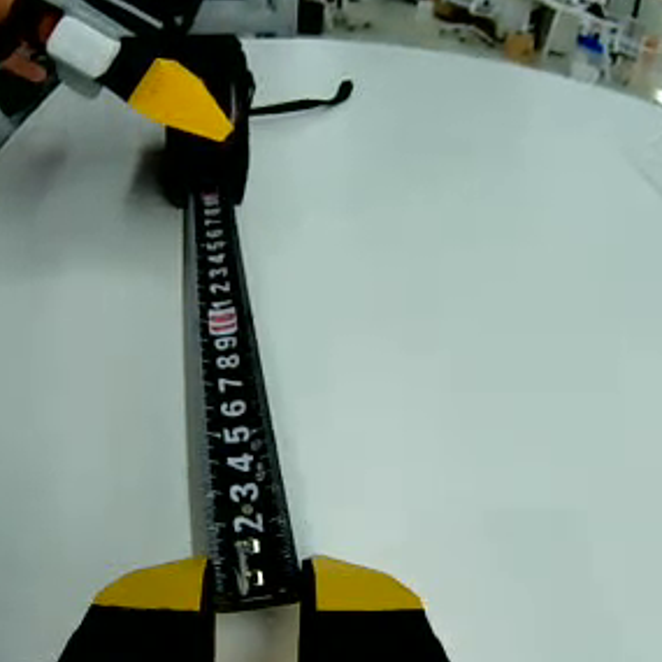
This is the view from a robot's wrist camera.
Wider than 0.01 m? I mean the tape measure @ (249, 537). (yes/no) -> Yes
